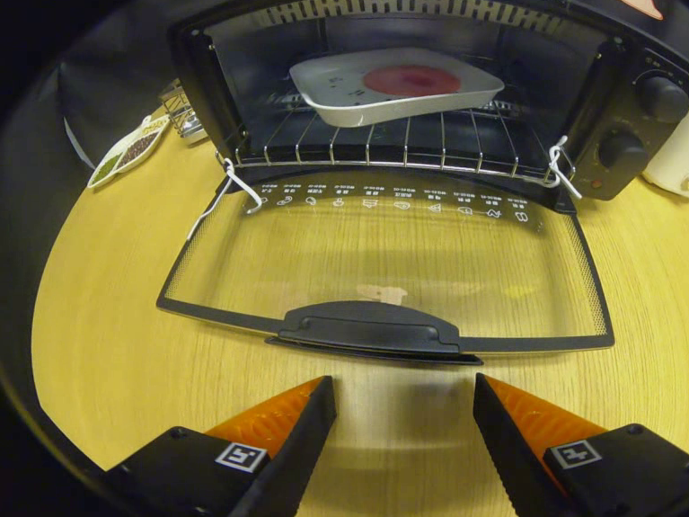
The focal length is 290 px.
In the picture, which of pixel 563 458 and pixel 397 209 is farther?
pixel 397 209

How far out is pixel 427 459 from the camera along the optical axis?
0.110 metres

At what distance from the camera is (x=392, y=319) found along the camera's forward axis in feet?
0.405

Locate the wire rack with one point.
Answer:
(401, 147)

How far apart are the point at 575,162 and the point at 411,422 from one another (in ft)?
0.714

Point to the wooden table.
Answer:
(679, 296)

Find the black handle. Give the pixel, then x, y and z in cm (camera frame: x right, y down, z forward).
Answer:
(365, 330), at (0.8, 3.6, 12.3)

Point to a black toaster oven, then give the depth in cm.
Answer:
(625, 116), 9.0 cm

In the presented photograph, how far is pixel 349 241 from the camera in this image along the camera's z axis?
0.661 feet

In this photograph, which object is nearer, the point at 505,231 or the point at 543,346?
the point at 543,346

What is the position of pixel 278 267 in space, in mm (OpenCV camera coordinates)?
(-47, 7, 197)

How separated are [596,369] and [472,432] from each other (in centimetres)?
9.1

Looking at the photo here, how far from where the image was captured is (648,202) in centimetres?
17.9

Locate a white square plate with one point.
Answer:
(392,84)

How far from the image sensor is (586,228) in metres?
0.176

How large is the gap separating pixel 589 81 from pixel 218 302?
0.968 feet

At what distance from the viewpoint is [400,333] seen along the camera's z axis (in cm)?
12.0

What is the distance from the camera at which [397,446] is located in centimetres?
11.8

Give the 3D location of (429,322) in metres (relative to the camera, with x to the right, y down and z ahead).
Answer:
(0.037, 0.032, 0.120)

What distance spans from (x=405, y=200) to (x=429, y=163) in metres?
0.043

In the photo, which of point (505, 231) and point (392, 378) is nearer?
point (392, 378)

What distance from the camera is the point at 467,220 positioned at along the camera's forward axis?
19.6cm
